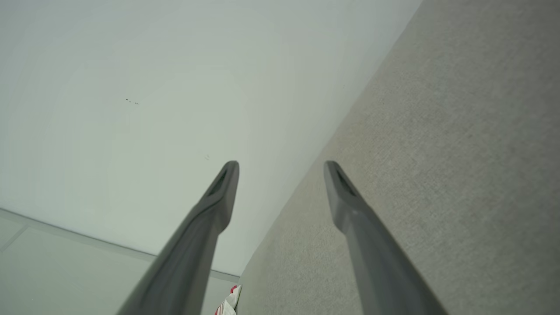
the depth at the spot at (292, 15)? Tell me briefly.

From where the picture was taken, the spot at (292, 15) is about 49.6 cm away.

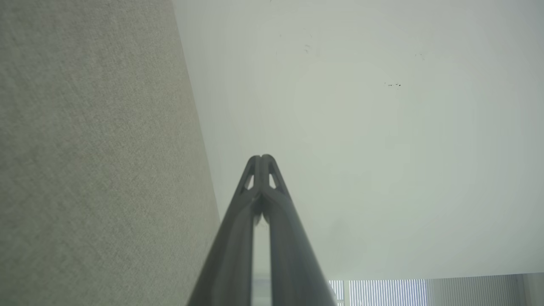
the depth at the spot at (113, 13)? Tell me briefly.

From where the picture was taken, the spot at (113, 13) is about 17.1 cm away.

